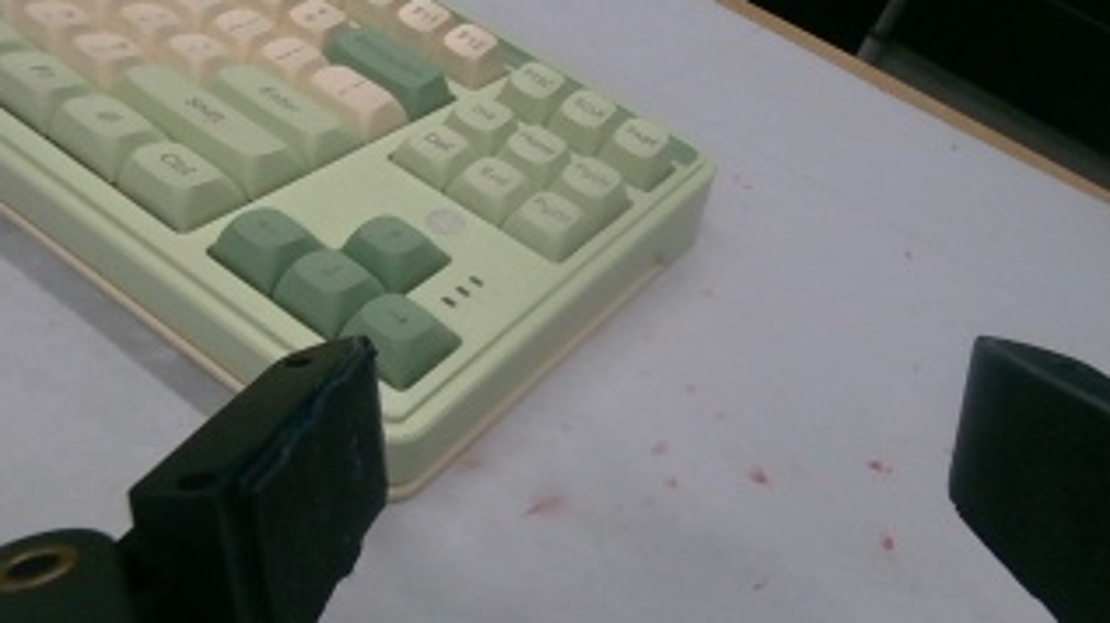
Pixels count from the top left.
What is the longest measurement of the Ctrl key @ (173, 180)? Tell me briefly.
Taking its longest dimension, the Ctrl key @ (173, 180) measures about 2.3 centimeters.
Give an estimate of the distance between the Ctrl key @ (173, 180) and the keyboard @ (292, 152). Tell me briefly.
Measured point to point, the Ctrl key @ (173, 180) and the keyboard @ (292, 152) are 3.0 centimeters apart.
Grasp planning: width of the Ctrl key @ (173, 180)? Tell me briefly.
Width-wise, the Ctrl key @ (173, 180) comes in at 1.6 centimeters.
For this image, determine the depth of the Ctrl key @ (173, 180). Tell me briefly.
From where the picture was taken, the Ctrl key @ (173, 180) is about 16.9 centimeters away.
